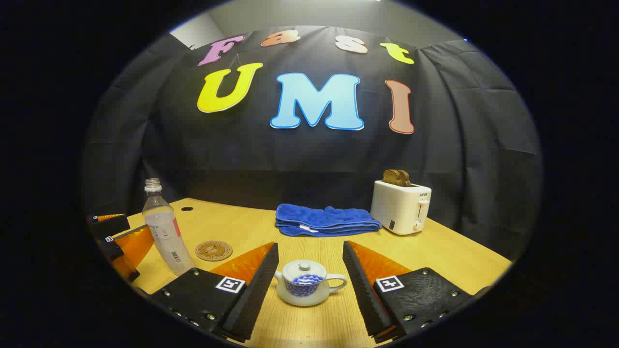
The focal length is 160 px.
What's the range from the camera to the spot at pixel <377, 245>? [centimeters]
That's 35.6 cm.
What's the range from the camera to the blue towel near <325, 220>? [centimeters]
That's 48.4 cm.
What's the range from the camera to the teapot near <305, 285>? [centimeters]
That's 13.9 cm.
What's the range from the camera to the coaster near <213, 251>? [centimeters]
That's 26.7 cm.
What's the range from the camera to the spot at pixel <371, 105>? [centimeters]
That's 58.9 cm.
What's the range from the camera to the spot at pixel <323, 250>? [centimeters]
That's 34.4 cm.
